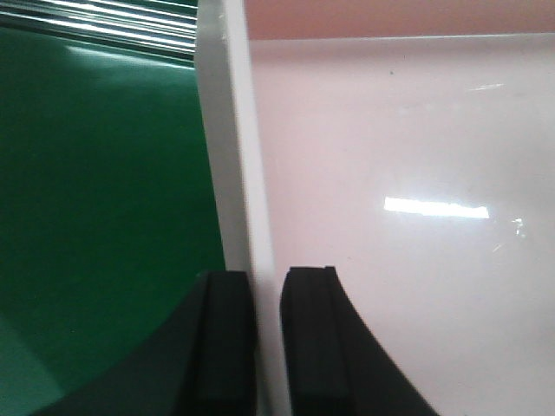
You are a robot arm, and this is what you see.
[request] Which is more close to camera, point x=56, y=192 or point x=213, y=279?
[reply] point x=213, y=279
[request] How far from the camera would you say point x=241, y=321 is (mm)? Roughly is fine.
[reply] 88
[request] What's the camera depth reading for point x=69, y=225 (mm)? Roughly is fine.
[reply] 372
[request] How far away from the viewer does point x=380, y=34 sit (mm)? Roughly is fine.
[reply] 236
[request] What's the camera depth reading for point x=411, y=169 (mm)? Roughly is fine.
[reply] 226
